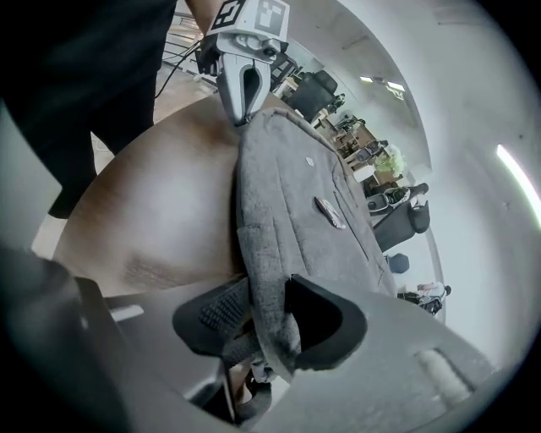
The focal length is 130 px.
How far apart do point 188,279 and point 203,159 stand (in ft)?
0.457

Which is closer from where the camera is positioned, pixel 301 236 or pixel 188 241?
pixel 188 241

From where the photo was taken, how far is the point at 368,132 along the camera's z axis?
3.394 metres

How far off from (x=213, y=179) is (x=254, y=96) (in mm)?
151

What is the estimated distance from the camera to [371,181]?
3139mm

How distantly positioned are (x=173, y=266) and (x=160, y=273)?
13mm

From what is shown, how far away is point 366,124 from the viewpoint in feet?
11.192

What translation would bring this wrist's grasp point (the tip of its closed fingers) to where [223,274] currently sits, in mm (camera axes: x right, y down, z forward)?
(-37, 7, 4)

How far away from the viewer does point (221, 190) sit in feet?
0.475

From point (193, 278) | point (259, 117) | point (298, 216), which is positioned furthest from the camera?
point (259, 117)

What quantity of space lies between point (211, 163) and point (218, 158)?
0.048ft

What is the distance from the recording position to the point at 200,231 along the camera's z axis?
0.378 ft

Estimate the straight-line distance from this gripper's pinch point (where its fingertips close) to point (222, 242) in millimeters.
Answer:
50

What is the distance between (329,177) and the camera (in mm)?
277

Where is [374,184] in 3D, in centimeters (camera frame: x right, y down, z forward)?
(298.1, -77.1, 301.0)

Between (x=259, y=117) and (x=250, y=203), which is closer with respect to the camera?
(x=250, y=203)

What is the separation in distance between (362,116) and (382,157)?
5251 millimetres

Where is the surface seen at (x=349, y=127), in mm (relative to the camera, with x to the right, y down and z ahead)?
(3042, -3252, 3918)

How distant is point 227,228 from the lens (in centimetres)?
13.1

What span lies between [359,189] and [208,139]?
73.1 cm

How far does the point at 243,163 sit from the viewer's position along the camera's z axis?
0.138 metres

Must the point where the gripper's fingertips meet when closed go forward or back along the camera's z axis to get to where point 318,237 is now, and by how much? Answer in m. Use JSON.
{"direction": "forward", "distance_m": 0.045}

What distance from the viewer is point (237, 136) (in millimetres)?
198

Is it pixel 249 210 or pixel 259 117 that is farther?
pixel 259 117

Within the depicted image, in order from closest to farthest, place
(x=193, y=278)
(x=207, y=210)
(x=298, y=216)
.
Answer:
(x=193, y=278)
(x=207, y=210)
(x=298, y=216)

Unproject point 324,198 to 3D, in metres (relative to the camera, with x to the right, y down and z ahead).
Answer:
(0.096, -0.024, 0.218)

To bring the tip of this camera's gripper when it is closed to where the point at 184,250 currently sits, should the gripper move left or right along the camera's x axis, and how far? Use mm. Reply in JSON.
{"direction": "left", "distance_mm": 71}
